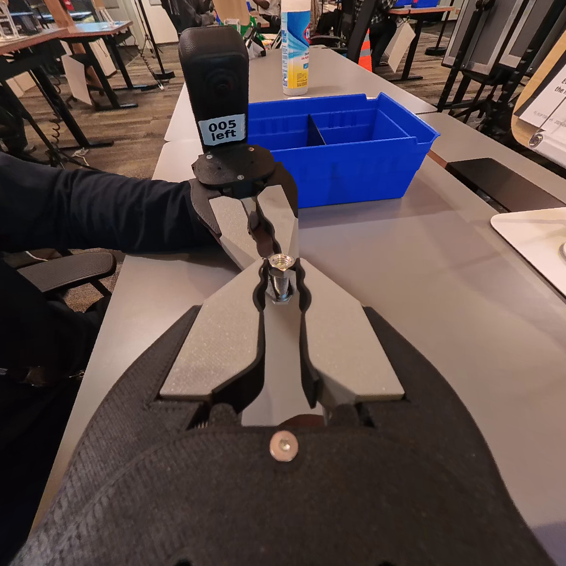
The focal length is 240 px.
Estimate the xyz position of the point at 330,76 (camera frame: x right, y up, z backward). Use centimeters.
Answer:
(18.8, 81.8, -93.9)

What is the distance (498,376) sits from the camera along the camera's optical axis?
22.5 cm

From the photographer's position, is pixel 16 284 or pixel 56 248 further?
pixel 56 248

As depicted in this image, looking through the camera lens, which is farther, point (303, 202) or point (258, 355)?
point (303, 202)

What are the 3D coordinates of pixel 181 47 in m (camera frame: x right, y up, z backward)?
(-0.065, 0.150, -0.152)

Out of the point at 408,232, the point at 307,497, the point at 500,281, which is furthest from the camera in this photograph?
the point at 408,232

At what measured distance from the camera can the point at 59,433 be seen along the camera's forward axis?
11.57 inches

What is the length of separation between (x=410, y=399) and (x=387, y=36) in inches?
195.65

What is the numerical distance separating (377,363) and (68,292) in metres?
1.70

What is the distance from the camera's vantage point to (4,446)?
250 mm

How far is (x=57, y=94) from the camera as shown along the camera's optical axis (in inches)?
83.76

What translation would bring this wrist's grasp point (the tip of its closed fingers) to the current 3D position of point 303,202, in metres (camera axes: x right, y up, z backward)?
(0.035, 0.119, -0.240)

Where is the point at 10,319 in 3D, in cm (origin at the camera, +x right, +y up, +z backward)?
(-32.4, -4.3, -28.2)

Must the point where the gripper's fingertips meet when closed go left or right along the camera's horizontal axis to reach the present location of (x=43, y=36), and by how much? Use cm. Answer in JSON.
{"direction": "left", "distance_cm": 172.7}

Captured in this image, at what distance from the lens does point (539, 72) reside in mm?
271

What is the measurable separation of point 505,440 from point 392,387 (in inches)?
8.77

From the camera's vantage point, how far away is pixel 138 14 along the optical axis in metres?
4.29

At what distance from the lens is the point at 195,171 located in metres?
0.21

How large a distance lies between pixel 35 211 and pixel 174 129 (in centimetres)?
47.9

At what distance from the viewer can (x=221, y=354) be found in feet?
0.24

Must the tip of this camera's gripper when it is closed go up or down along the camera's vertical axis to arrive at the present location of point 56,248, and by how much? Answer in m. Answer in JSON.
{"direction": "up", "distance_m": 0.038}

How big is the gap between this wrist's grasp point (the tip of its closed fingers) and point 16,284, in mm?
371

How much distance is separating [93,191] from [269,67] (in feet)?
3.87

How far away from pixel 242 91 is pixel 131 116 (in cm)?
397.1

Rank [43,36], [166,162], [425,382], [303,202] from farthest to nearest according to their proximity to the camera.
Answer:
[43,36] > [166,162] > [303,202] > [425,382]

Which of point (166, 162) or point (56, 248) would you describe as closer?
point (56, 248)

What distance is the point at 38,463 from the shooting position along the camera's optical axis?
275 millimetres
